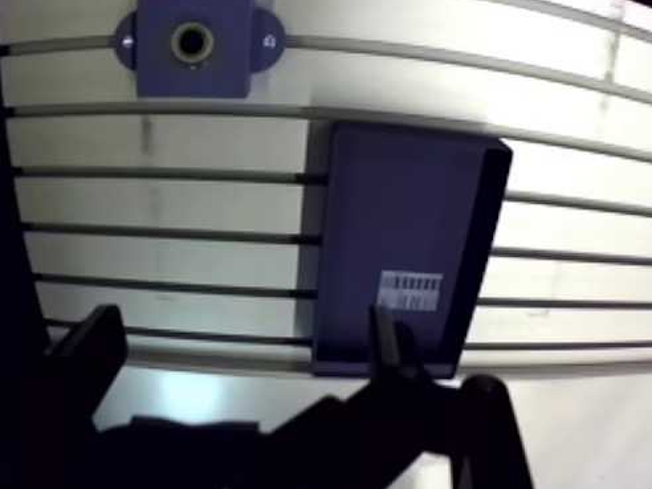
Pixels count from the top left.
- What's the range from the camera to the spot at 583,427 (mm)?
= 498
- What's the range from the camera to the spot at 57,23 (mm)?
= 305
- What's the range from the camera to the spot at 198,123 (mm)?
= 348
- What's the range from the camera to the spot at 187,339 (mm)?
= 437
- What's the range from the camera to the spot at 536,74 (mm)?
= 341
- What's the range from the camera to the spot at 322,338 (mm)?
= 428
